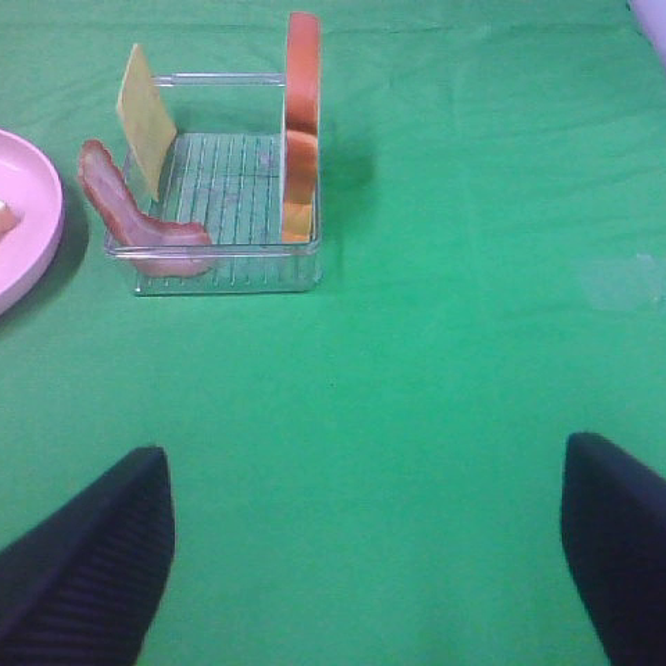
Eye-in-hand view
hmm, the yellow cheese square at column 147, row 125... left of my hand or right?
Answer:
left
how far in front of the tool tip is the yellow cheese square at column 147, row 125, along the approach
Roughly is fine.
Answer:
42 cm
